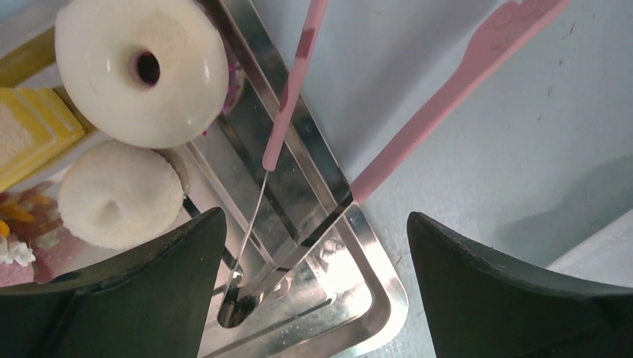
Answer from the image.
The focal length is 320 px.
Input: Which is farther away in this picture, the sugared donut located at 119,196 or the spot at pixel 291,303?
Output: spot at pixel 291,303
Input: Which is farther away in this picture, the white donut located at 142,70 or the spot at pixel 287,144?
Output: spot at pixel 287,144
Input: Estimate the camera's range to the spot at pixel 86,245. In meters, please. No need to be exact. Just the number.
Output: 0.19
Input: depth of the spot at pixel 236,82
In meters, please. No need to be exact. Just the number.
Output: 0.16
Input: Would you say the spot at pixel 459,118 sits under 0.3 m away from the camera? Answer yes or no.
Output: yes
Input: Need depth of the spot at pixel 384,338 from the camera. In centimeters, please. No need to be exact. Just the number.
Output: 22
